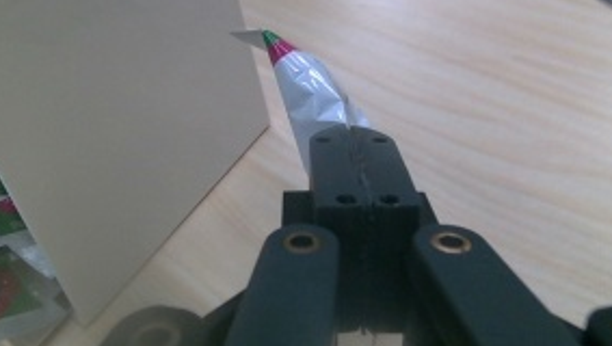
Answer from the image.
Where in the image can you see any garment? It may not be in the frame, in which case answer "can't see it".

can't see it

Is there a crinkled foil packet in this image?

yes

